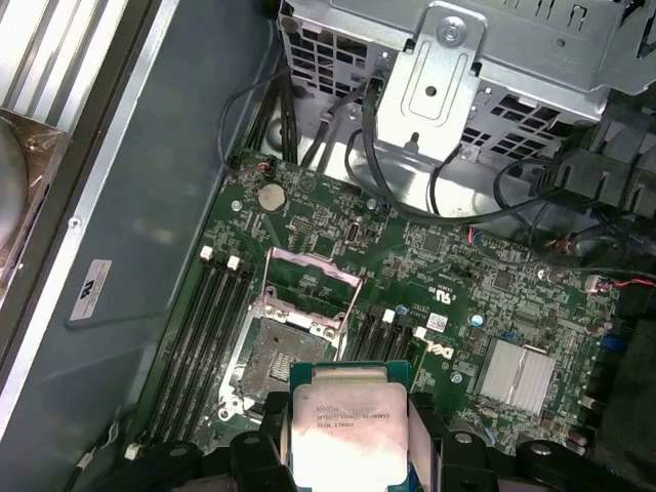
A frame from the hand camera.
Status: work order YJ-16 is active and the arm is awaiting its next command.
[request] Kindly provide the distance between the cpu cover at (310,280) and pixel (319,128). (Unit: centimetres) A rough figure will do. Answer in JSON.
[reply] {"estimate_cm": 12}
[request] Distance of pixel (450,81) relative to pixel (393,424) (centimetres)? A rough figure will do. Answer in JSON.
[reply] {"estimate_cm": 18}
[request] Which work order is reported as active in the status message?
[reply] Work order YJ-16.
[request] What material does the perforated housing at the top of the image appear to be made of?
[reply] The perforated housing appears to be made of metal.
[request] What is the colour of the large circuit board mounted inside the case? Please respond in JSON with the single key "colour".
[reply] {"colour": "green"}
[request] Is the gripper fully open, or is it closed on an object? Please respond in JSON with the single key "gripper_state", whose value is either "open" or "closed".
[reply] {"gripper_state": "closed"}
